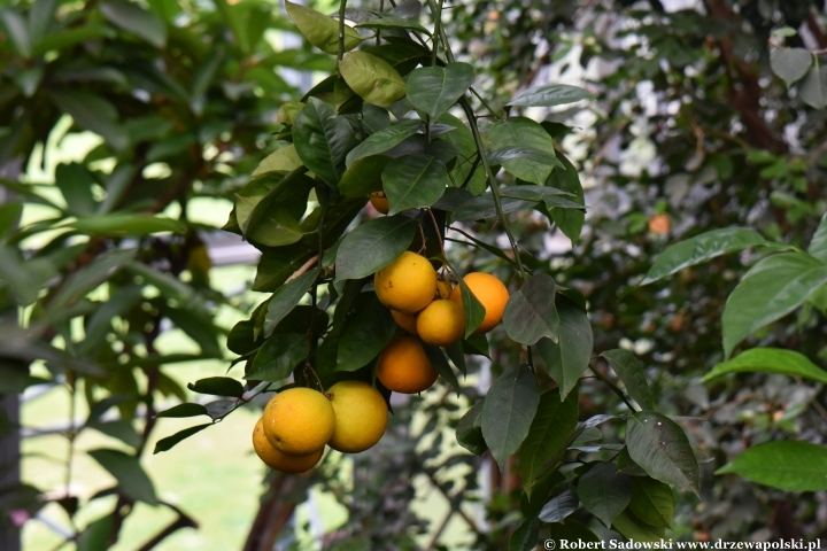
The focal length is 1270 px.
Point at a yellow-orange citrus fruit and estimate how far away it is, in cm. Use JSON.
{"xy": [299, 421], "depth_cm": 110.5}
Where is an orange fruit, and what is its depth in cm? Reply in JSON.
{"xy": [357, 416], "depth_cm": 115.8}
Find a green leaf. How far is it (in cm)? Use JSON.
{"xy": [701, 250], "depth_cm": 129.8}
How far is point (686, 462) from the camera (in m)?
1.089
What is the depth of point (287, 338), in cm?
116.2
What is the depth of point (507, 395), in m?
1.115
